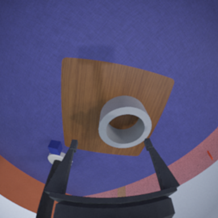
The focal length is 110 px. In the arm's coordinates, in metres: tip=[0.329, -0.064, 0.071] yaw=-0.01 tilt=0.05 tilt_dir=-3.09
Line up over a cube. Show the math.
Cube: pixel (55, 147)
Where the gripper would land: (111, 119)
Error right in the image ≈ -0.153 m
Error up in the image ≈ -0.120 m
Image right, in the arm's axes = (cos(yaw), sin(yaw)) = (cos(-0.01), sin(-0.01)) = (1.000, -0.010)
Image up, in the arm's axes = (-sin(yaw), cos(yaw)) = (0.010, 1.000)
Move = error right * image right + error up * image up = -0.153 * (1.000, -0.010) + (-0.120) * (0.010, 1.000) = (-0.154, -0.118) m
Target = tip + move = (0.329, -0.064) + (-0.154, -0.118) = (0.175, -0.182) m
Length of the move = sqrt((-0.154)^2 + (-0.118)^2) = 0.194 m
Lined up already (within 0.02 m)? 0.194 >= 0.02, so no
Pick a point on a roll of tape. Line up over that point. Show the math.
Roll of tape: pixel (129, 133)
Where the gripper would land: (111, 119)
Error right in the image ≈ 0.044 m
Error up in the image ≈ -0.061 m
Image right, in the arm's axes = (cos(yaw), sin(yaw)) = (cos(-0.01), sin(-0.01)) = (1.000, -0.010)
Image up, in the arm's axes = (-sin(yaw), cos(yaw)) = (0.010, 1.000)
Move = error right * image right + error up * image up = 0.044 * (1.000, -0.010) + (-0.061) * (0.010, 1.000) = (0.043, -0.061) m
Target = tip + move = (0.329, -0.064) + (0.043, -0.061) = (0.372, -0.125) m
Length of the move = sqrt(0.043^2 + (-0.061)^2) = 0.075 m
Lined up already (within 0.02 m)? 0.075 >= 0.02, so no
